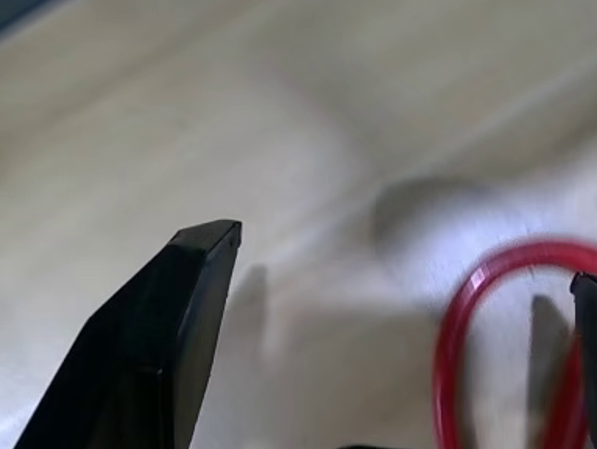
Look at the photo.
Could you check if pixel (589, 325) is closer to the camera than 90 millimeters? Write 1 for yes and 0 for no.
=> 0
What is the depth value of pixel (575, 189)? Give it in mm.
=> Approximately 144 millimeters.
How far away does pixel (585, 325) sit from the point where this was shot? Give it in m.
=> About 0.115 meters.
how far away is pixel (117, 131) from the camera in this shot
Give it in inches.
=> 7.2 inches or so.
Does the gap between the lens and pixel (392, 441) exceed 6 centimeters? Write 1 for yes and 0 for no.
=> 1
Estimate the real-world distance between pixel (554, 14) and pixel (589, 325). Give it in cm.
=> The distance is about 8.3 centimeters.
